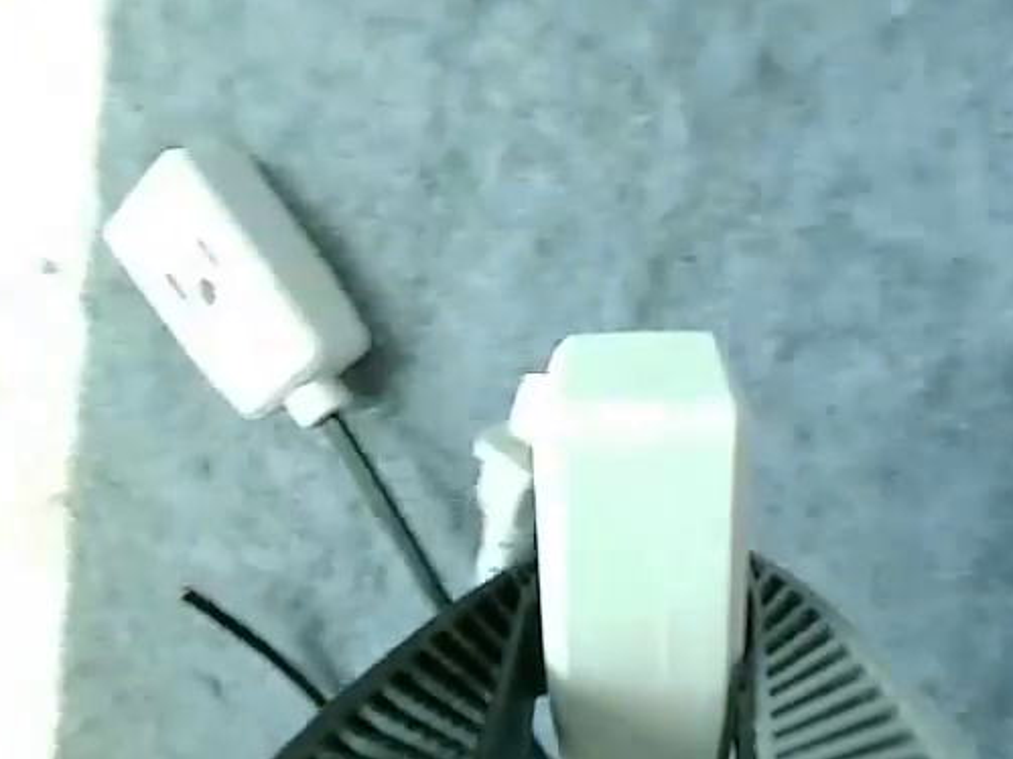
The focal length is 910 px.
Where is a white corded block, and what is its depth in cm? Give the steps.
Pixel: (632, 516)
Edge pixels: (540, 576), (747, 563)
Apparent size = sqrt((747 - 540)^2 + (576 - 563)^2) = 207 px
Physical size ≈ 2.4 cm
Distance from the camera = focal length * physical size / apparent size = 910 * 2.4 / 207 = 10.6 cm
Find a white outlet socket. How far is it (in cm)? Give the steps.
Pixel: (236, 279)
Edge pixels: (150, 164), (310, 382)
Apparent size = sqrt((310 - 150)^2 + (382 - 164)^2) = 270 px
Physical size ≈ 5.2 cm
Distance from the camera = focal length * physical size / apparent size = 910 * 5.2 / 270 = 17.5 cm
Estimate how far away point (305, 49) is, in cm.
18.3
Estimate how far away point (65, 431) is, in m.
0.240
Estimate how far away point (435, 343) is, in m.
0.190
